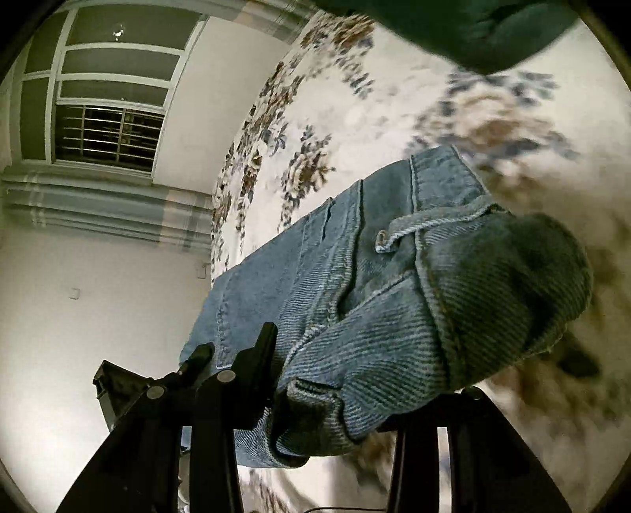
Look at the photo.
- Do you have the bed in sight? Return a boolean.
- true
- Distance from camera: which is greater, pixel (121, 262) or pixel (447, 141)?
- pixel (121, 262)
